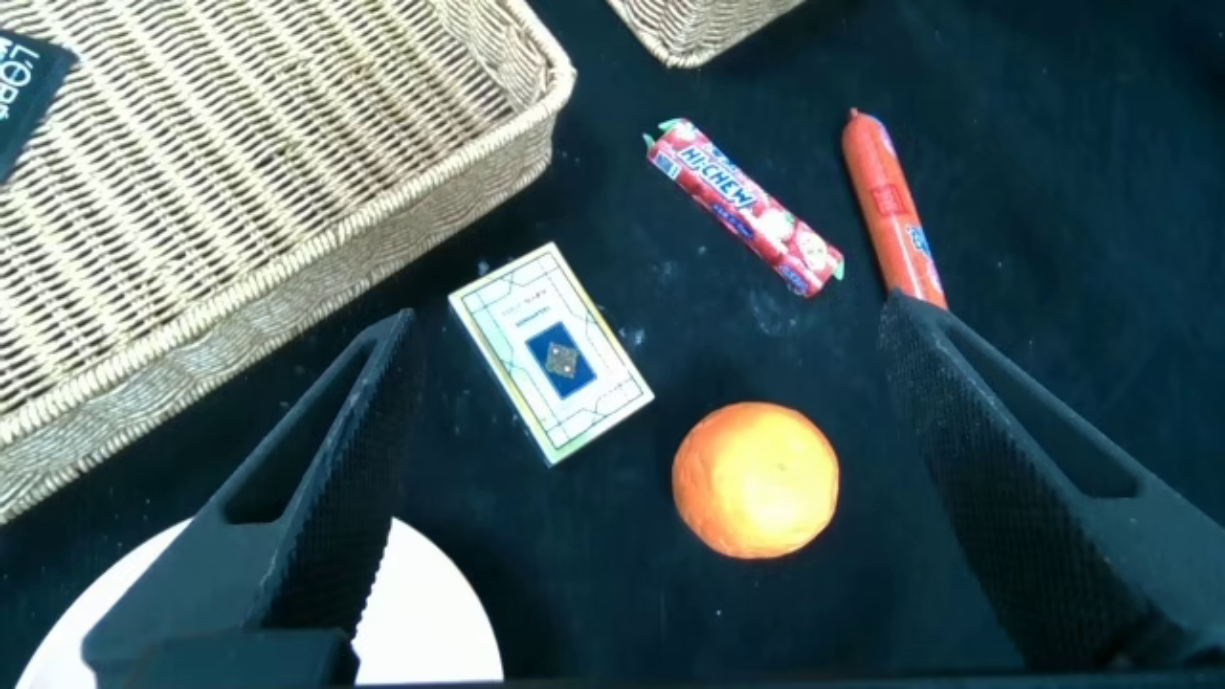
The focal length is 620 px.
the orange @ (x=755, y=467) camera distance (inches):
10
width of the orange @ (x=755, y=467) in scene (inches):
3
